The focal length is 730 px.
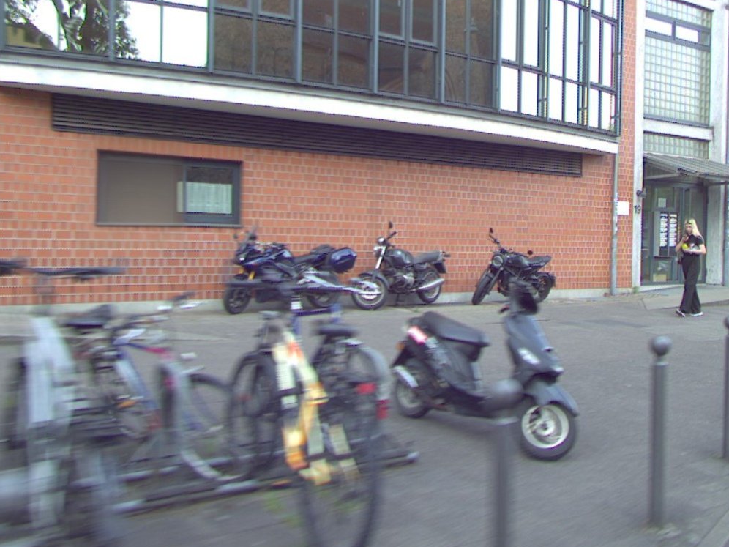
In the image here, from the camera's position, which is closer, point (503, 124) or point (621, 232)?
point (503, 124)

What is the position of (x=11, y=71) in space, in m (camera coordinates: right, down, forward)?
(-4.63, -2.55, 9.49)

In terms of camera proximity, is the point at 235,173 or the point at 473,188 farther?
the point at 473,188

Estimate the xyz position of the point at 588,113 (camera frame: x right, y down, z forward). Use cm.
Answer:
(459, -315, 1471)

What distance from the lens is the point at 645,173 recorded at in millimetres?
16853

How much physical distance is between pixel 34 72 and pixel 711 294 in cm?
1370

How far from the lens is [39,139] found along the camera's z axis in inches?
397

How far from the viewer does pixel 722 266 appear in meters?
18.5

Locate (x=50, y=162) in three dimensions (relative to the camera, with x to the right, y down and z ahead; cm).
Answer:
(-437, -148, 1013)

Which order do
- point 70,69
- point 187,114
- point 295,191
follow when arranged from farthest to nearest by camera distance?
point 295,191 > point 187,114 > point 70,69

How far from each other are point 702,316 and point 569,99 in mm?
7025

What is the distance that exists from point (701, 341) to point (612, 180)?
696 cm

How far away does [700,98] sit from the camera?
18362mm

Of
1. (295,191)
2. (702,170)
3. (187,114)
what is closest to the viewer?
(187,114)

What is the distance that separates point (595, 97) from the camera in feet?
53.8

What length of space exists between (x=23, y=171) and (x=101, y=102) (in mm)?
1436

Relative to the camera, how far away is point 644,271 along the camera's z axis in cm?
2058

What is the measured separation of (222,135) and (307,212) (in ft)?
6.15

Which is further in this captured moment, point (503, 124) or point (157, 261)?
point (503, 124)

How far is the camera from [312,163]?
12254 millimetres

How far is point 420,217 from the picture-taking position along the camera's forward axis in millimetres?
13484

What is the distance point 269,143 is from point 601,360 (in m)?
6.39

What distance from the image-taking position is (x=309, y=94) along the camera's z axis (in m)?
11.1
